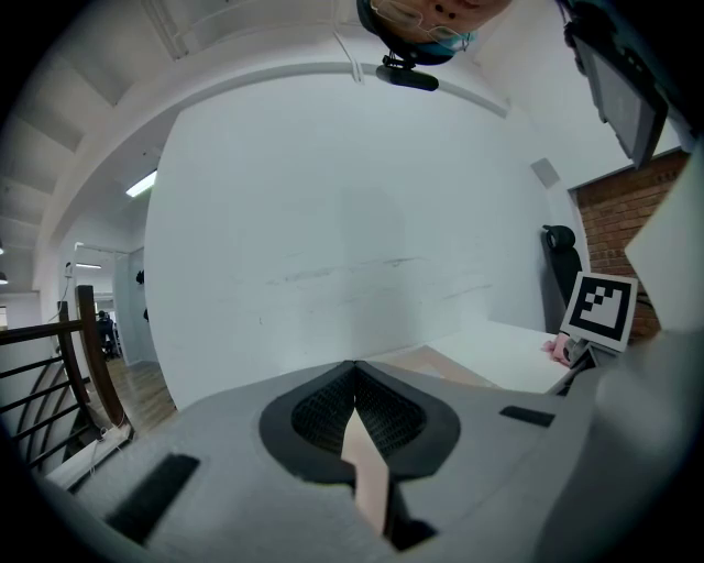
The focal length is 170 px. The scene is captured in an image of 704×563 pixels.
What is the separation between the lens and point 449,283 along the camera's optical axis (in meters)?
0.559

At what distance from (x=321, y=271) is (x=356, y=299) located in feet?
0.455

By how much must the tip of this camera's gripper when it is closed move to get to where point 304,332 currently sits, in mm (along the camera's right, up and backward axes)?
(-158, -103, -374)

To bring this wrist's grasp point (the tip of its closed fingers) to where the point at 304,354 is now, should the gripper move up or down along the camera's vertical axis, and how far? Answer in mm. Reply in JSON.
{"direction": "down", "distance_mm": 174}

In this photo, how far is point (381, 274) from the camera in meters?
0.522

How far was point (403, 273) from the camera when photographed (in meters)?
0.533

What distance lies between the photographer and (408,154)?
1.837 ft

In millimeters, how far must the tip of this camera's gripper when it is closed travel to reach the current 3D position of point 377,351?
442

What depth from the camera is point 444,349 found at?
55.1 cm

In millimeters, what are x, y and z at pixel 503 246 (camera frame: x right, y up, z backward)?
(700, 162, -615)

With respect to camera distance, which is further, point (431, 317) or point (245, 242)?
point (431, 317)

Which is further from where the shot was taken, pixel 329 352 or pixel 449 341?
pixel 449 341

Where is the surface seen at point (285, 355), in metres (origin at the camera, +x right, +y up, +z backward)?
(-0.212, -0.232, -0.473)

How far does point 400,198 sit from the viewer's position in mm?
544

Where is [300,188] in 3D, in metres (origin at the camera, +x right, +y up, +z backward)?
(-0.175, 0.310, -0.499)

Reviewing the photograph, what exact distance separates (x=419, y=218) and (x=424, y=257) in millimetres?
145

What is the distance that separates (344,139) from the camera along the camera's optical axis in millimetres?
527

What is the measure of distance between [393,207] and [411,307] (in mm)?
348

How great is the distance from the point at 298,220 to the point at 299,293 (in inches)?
9.00

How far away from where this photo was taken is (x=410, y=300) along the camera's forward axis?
1.750 ft

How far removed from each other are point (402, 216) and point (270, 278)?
1.573 ft

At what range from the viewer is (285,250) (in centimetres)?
48.6

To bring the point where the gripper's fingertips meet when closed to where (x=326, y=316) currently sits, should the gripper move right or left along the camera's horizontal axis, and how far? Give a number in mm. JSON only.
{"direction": "left", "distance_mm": 90}

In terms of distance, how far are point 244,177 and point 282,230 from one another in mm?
266

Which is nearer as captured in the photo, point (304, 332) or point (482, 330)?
point (304, 332)
